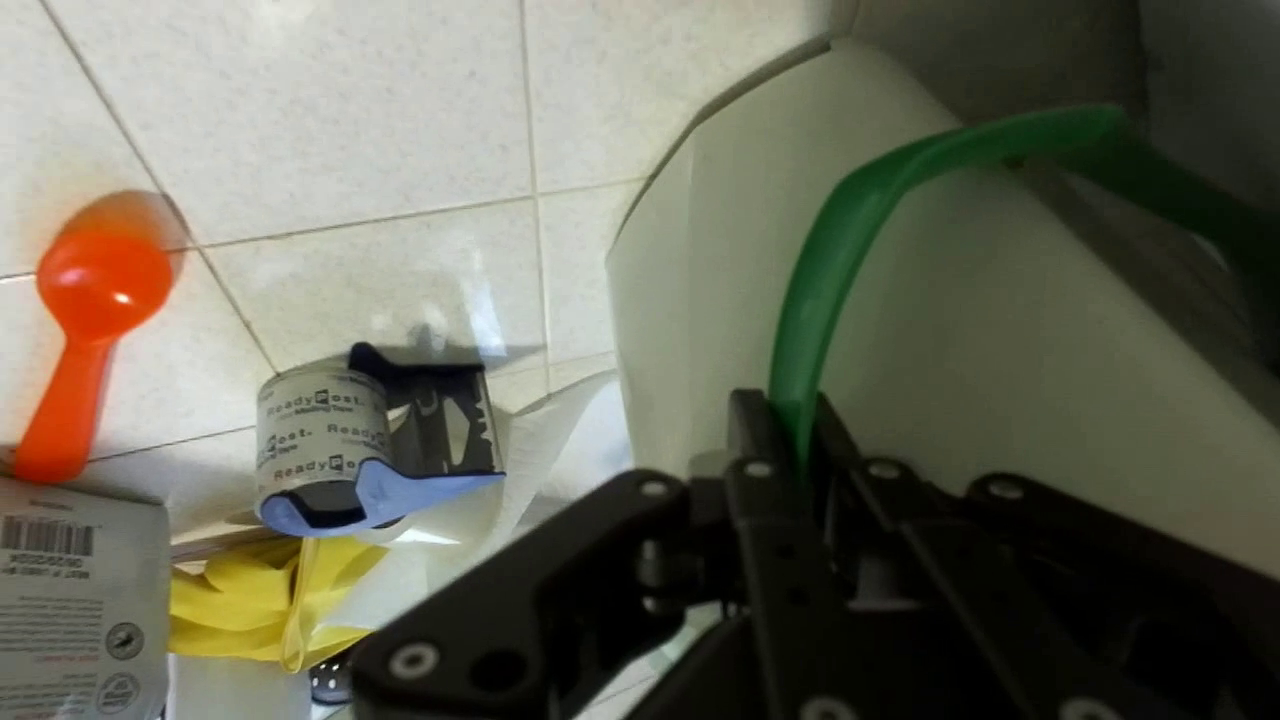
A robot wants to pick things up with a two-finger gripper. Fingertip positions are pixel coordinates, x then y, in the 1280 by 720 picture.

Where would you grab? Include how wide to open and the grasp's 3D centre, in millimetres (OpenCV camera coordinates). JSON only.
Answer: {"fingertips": [[5, 223], [176, 311]], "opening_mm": 53, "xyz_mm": [-168, -28, 225]}

